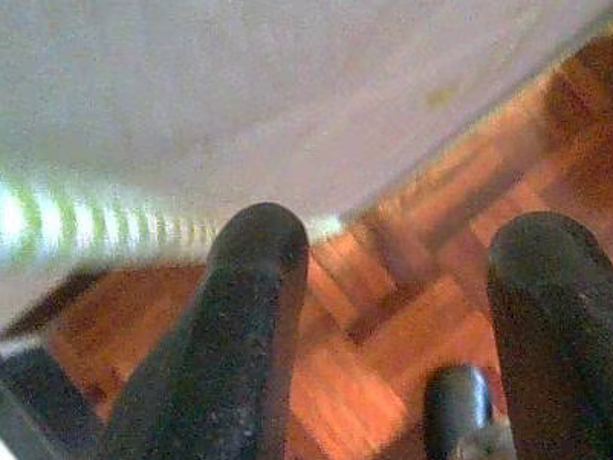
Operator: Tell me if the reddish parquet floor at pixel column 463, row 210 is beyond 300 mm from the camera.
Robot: yes
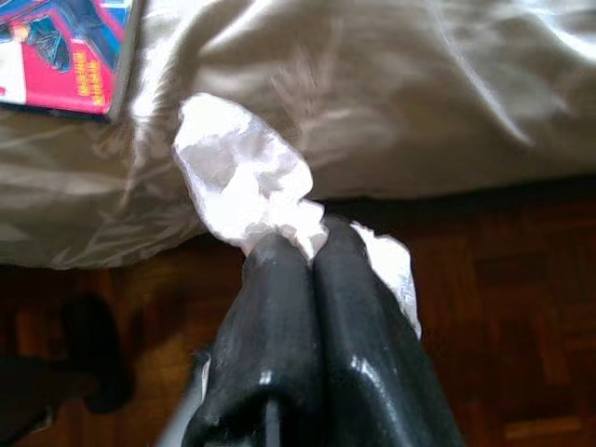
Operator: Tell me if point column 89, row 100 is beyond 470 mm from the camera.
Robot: no
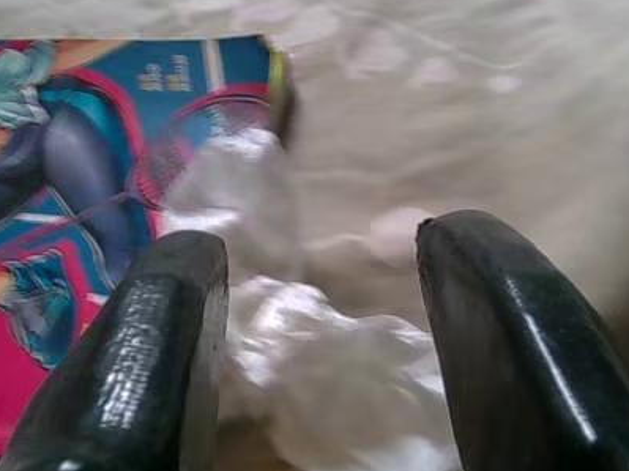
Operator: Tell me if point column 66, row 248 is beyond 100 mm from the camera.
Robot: yes
